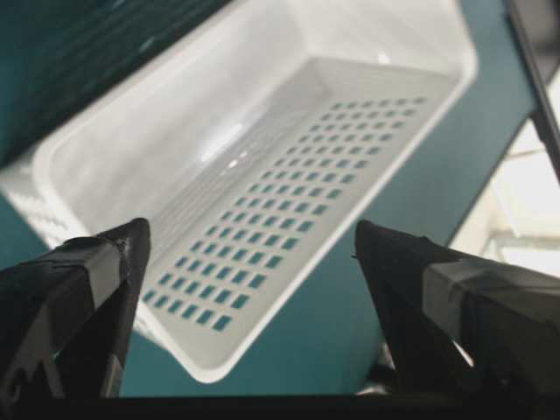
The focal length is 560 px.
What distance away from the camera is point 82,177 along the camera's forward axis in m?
0.355

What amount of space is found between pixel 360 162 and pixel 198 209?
0.123m

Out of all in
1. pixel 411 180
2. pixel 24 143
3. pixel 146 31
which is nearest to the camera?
pixel 24 143

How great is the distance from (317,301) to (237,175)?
14.1 centimetres

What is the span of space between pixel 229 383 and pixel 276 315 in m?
0.068

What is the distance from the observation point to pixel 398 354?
0.462 ft

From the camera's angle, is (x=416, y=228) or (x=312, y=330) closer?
(x=312, y=330)

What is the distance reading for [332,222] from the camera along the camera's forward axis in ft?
1.120

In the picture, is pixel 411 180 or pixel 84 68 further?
pixel 411 180

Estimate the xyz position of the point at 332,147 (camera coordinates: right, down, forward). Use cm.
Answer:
(4.8, -4.5, 42.3)

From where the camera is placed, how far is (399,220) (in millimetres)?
570

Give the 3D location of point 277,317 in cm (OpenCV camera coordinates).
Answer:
(0.7, 9.3, 46.5)

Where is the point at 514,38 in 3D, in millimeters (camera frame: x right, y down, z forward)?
(319, -218, 721)

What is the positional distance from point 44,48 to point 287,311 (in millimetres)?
275

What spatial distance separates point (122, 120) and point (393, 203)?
11.77 inches

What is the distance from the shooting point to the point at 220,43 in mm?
423

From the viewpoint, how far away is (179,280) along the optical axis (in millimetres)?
365

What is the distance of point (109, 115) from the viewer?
1.200 ft

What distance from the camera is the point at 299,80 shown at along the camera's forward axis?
47.7cm

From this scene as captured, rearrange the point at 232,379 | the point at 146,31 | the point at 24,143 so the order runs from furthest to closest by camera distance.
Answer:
the point at 232,379 > the point at 146,31 > the point at 24,143

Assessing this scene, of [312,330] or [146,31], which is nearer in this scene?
[146,31]

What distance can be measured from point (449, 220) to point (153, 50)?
394 millimetres

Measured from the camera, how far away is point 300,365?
48.0 cm
